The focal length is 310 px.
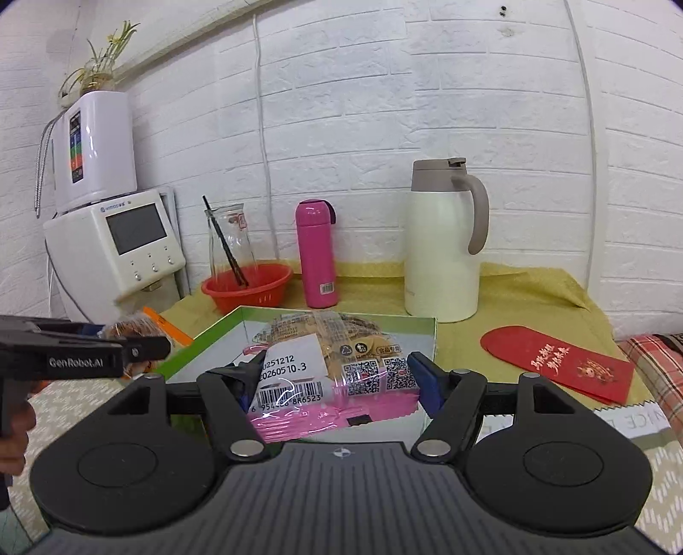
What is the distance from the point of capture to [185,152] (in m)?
0.69

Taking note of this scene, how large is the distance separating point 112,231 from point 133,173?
18.6 cm

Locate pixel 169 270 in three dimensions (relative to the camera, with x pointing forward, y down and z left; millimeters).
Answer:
(704, -16, 428)

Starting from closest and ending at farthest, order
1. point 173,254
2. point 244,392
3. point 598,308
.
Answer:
point 244,392 < point 598,308 < point 173,254

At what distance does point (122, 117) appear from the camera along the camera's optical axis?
583mm

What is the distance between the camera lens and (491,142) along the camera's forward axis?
1.616 feet

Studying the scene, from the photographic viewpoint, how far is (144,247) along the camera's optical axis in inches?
25.42

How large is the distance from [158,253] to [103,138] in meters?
0.33

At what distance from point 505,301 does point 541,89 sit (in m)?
0.41

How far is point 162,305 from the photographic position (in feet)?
2.47

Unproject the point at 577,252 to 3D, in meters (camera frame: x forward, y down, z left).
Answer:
(0.497, -0.049, -0.457)

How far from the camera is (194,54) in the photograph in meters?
0.59

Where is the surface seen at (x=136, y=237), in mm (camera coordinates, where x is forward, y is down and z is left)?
(629, -93, 483)

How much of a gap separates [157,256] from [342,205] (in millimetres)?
461

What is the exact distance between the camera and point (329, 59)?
52.3 centimetres

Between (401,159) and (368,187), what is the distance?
8.3 centimetres

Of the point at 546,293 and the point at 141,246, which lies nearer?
the point at 546,293

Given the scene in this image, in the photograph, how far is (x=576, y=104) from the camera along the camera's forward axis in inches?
16.06

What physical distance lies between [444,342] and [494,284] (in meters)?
0.20

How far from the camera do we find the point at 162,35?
57.0cm

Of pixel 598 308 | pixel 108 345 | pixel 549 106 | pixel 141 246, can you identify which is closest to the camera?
pixel 108 345

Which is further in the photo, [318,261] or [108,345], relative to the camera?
[318,261]

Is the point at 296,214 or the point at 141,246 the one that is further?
the point at 141,246
